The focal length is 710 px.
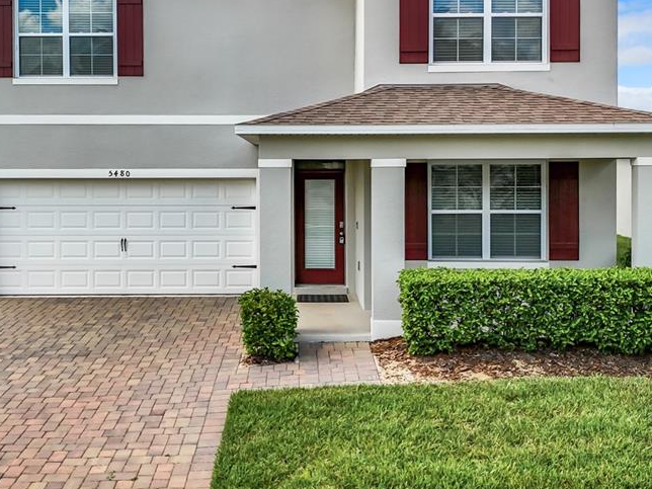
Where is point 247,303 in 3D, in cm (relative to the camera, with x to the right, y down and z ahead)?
(-104, 78, 936)

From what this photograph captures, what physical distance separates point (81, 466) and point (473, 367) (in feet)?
16.1

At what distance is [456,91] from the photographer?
1207 centimetres

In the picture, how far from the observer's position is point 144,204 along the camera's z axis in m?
13.9

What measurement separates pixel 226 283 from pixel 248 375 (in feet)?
17.6

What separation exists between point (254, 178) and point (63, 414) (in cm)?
735

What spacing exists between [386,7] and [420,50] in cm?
95

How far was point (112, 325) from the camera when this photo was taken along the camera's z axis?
1138 centimetres

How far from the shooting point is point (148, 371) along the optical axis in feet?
29.5

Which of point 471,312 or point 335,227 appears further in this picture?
point 335,227

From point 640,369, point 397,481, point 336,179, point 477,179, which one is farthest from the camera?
point 336,179

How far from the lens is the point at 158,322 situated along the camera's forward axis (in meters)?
11.6

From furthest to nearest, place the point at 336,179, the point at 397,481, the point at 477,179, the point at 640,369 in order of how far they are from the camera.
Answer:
the point at 336,179, the point at 477,179, the point at 640,369, the point at 397,481

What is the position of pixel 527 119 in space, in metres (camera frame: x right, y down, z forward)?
(2.92, -1.80, 10.56)

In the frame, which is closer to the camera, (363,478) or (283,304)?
(363,478)

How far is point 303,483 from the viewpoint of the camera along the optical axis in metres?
5.62

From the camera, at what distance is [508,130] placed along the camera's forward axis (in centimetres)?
1043

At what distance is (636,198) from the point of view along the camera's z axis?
10.7 m

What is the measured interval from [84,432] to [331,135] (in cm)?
551

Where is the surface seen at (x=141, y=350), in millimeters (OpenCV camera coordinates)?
(-2612, 1503, 9932)

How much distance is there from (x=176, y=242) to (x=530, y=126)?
709 centimetres

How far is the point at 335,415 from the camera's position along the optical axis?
720cm

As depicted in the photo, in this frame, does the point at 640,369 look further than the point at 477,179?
No
